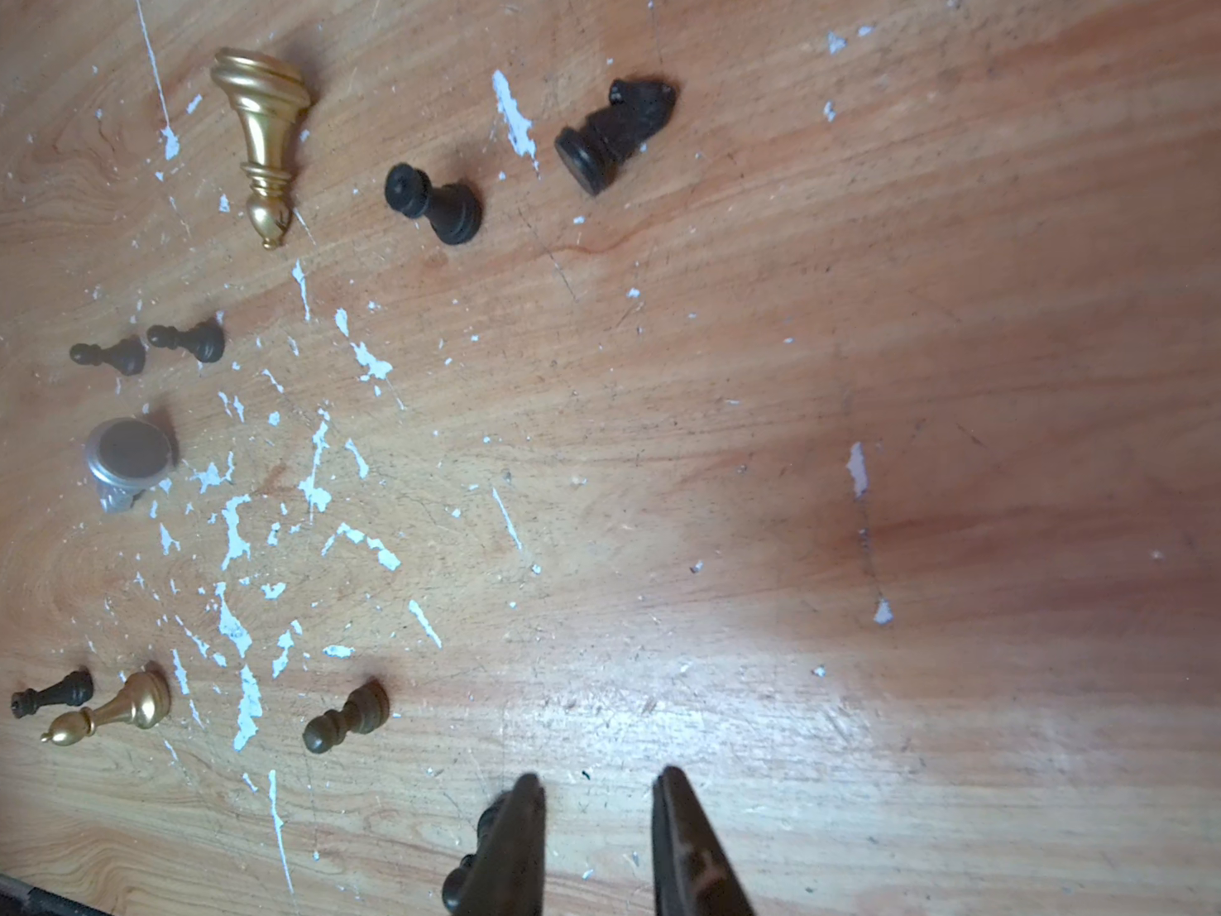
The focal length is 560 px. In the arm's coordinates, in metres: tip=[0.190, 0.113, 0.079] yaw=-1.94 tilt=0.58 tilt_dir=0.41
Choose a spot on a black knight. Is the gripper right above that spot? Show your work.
Black knight: at (615, 131)
Going straight down, the gripper lands at: (708, 661)
Offset right in the image ≈ -0.023 m
Offset up in the image ≈ 0.135 m
Image right, in the arm's axes = (cos(yaw), sin(yaw)) = (cos(-1.94), sin(-1.94)) = (-0.361, -0.933)
Image up, in the arm's axes = (-sin(yaw), cos(yaw)) = (0.933, -0.361)
Move = offset right * image right + offset up * image up = -0.023 * (-0.361, -0.933) + 0.135 * (0.933, -0.361) = (0.134, -0.027) m
New position = tip + move = (0.190, 0.113) + (0.134, -0.027) = (0.324, 0.086) m
Distance to move = sqrt(0.134^2 + (-0.027)^2) = 0.137 m
Lined up (within 0.02 m)? 0.137 >= 0.02, so no
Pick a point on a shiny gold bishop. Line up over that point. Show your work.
Shiny gold bishop: at (264, 138)
Going straight down, the gripper lands at: (708, 661)
Offset right in the image ≈ -0.155 m
Offset up in the image ≈ 0.157 m
Image right, in the arm's axes = (cos(yaw), sin(yaw)) = (cos(-1.94), sin(-1.94)) = (-0.361, -0.933)
Image up, in the arm's axes = (-sin(yaw), cos(yaw)) = (0.933, -0.361)
Move = offset right * image right + offset up * image up = -0.155 * (-0.361, -0.933) + 0.157 * (0.933, -0.361) = (0.202, 0.088) m
New position = tip + move = (0.190, 0.113) + (0.202, 0.088) = (0.392, 0.201) m
Distance to move = sqrt(0.202^2 + 0.088^2) = 0.220 m
Lined up before the move (within 0.02 m)? 0.220 >= 0.02, so no
